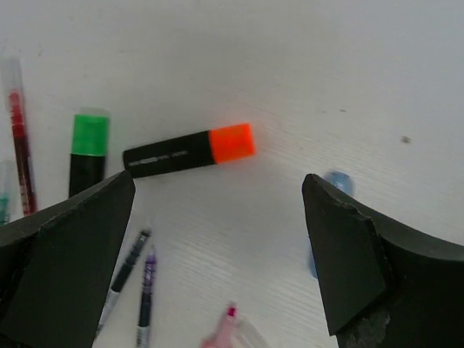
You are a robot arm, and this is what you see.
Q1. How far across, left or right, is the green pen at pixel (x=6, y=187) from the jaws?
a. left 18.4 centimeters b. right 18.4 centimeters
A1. a. left 18.4 centimeters

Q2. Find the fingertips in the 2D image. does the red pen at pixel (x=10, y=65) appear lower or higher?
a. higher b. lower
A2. a. higher

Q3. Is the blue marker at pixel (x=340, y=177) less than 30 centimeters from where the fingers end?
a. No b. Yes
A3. b. Yes

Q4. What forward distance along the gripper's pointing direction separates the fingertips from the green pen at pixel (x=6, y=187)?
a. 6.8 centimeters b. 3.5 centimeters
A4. a. 6.8 centimeters

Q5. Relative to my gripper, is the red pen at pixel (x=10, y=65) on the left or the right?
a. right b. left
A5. b. left

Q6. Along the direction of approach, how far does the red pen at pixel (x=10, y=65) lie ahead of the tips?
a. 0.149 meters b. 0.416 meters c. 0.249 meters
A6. a. 0.149 meters

